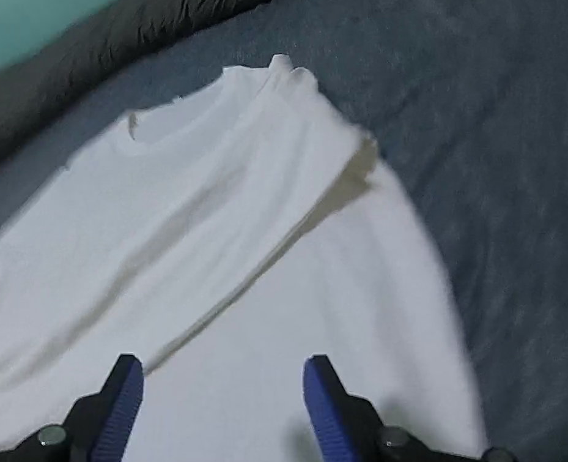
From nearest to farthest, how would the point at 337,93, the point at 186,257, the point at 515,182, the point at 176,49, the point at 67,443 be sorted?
the point at 67,443 < the point at 515,182 < the point at 186,257 < the point at 337,93 < the point at 176,49

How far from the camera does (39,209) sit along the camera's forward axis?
1.591ft

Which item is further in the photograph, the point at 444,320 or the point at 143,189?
the point at 143,189

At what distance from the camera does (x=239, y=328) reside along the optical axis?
22.5 cm

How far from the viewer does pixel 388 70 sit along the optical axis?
36.1 cm

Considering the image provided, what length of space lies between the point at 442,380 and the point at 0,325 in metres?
0.437

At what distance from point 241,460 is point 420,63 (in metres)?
0.384

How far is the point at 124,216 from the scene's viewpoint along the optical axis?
0.363 meters

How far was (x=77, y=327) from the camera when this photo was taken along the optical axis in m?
0.274

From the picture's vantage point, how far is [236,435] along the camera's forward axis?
0.181 m

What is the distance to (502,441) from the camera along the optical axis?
0.420 ft

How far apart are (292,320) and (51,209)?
0.428 m

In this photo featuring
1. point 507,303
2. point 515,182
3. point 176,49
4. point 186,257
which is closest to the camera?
point 507,303

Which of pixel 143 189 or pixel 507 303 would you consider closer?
pixel 507 303

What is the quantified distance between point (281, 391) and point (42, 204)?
19.52 inches

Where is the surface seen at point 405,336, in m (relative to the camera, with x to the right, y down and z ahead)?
(0.064, 0.053, 0.182)

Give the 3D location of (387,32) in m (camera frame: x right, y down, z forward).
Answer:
(0.144, -0.257, 0.425)

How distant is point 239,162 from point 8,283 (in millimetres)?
341

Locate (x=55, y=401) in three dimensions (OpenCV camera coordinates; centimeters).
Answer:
(-17.6, 13.3, 23.0)

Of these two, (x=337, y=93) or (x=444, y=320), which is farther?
(x=337, y=93)

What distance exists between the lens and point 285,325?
8.47 inches

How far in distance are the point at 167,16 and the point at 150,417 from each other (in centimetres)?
84.5

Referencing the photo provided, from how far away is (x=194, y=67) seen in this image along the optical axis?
61.8 cm
